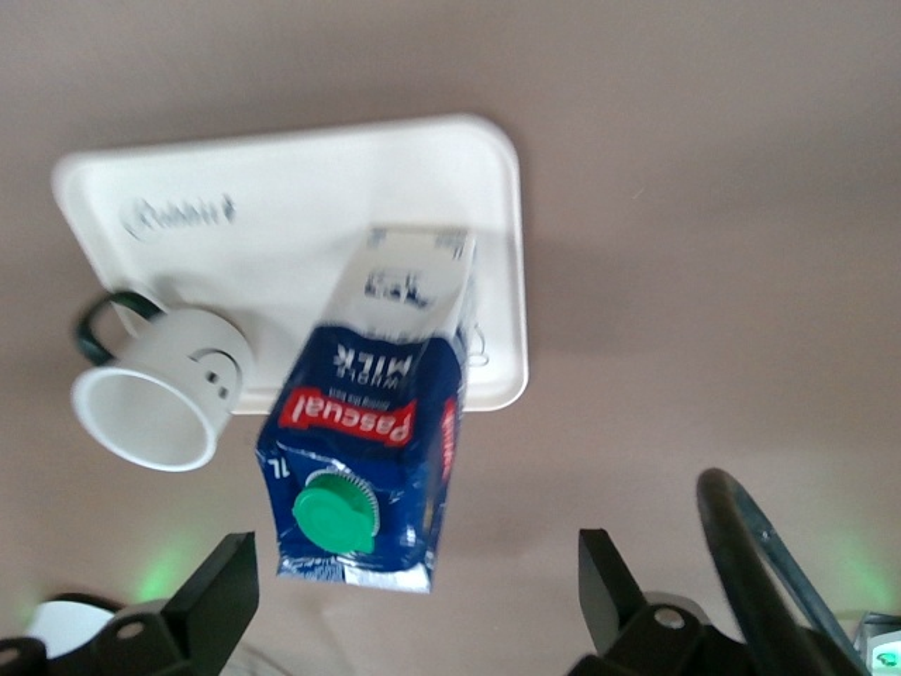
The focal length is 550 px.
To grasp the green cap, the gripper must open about 3.4 centimetres.
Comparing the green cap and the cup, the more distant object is the cup.
